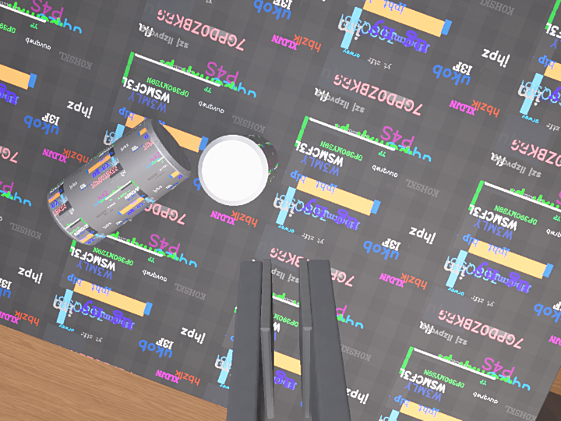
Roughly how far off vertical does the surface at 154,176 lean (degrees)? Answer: 59°.
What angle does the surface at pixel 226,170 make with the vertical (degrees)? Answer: 90°.
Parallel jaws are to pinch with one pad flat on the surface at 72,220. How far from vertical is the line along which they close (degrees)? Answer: 10°.
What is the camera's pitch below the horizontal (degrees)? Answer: 81°.
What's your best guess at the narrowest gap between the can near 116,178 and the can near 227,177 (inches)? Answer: 1.1 inches.
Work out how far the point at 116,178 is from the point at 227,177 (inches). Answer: 5.1 inches.
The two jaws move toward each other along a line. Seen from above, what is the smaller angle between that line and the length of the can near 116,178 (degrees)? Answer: 34°.
